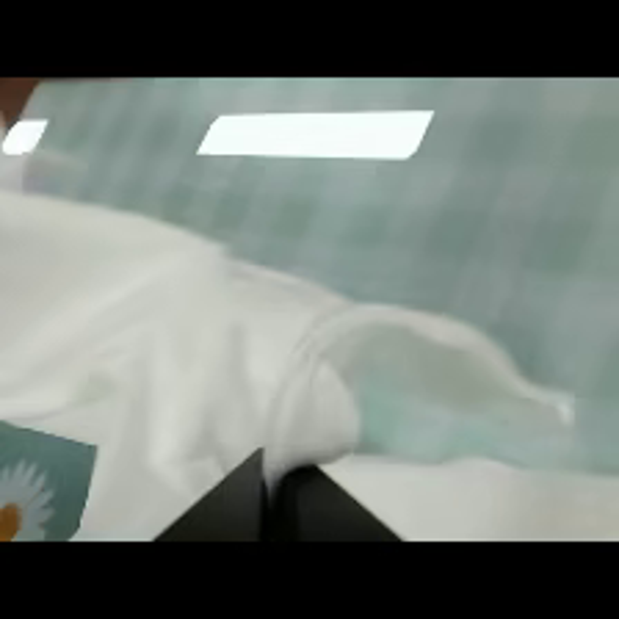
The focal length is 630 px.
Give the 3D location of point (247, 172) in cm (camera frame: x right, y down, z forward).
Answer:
(-2.1, -16.9, 62.0)

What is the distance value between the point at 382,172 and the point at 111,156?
354mm

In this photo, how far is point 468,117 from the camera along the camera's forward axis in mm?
515

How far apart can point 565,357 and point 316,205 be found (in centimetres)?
24.8

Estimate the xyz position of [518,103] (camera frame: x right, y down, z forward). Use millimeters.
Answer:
(194, -188, 495)

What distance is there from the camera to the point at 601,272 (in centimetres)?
42.3

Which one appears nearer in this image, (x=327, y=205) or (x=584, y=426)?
(x=584, y=426)

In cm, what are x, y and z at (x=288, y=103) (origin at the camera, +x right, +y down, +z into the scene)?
(2.0, -23.9, 62.8)

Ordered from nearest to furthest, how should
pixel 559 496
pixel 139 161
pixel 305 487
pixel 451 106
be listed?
pixel 305 487, pixel 559 496, pixel 451 106, pixel 139 161

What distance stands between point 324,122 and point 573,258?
0.270m

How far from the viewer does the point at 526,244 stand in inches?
17.89

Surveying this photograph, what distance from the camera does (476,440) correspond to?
430 mm

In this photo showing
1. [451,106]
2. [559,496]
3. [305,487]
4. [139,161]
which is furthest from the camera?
[139,161]

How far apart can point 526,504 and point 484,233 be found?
198 mm

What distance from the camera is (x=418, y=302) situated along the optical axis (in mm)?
483

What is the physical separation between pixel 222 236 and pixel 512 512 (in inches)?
13.96

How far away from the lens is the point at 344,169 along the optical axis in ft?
1.848

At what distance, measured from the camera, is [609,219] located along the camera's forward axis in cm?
42.9

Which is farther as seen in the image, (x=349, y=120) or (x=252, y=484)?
(x=349, y=120)

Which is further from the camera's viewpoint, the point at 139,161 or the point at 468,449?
the point at 139,161

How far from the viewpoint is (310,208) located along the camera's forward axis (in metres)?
0.564

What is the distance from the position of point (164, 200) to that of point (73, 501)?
316mm

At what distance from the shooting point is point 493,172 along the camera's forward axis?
485mm
